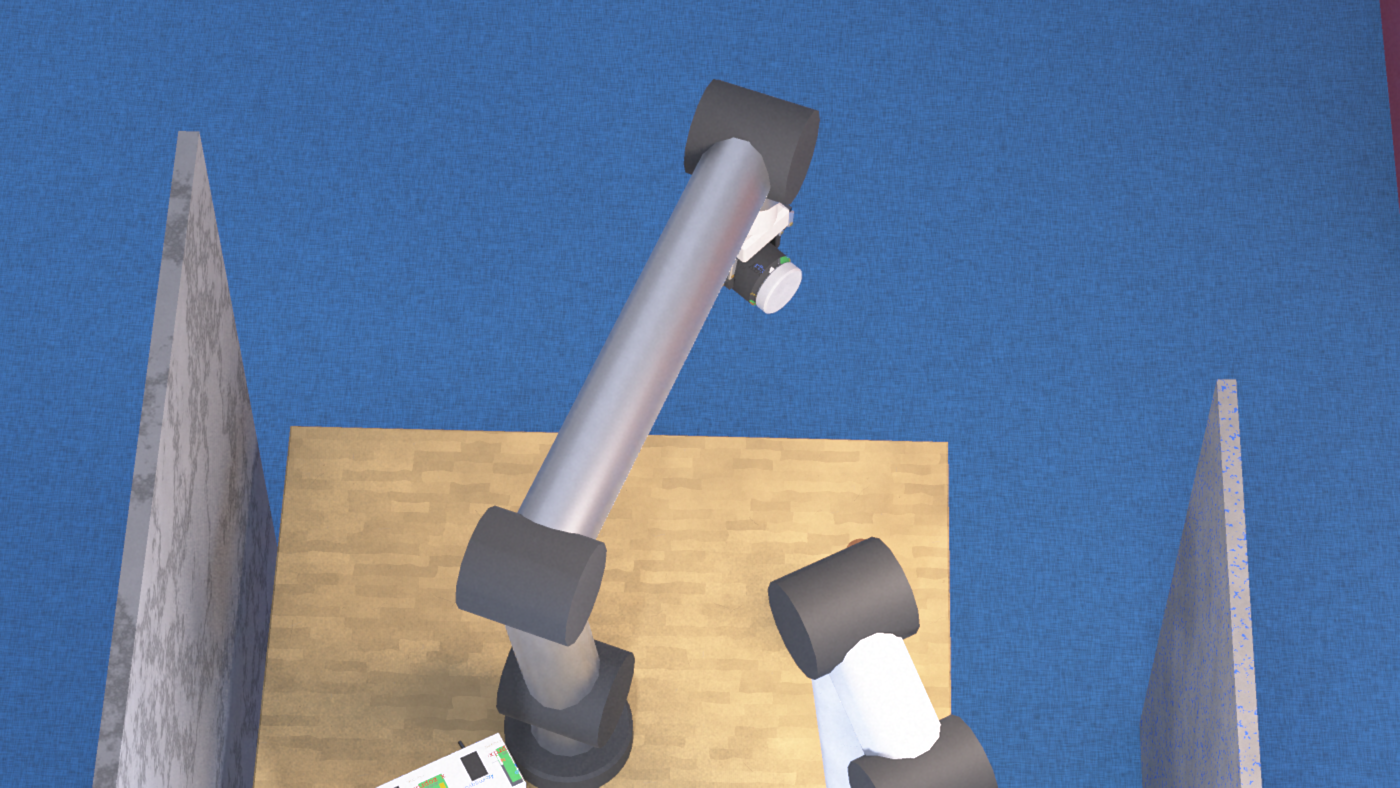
Straight-line distance, the surface at (x=523, y=478) to the surface at (x=133, y=118): 1.3 meters.
distance from the surface at (x=592, y=682) to the surface at (x=451, y=762) is roughly 0.2 meters
Measured from the camera, the surface at (x=133, y=118) is 4.9 meters away.
Seen from the camera, the surface at (x=451, y=762) lies at a depth of 3.4 meters.
From where the picture was taken, the surface at (x=624, y=492) is about 3.8 meters away.
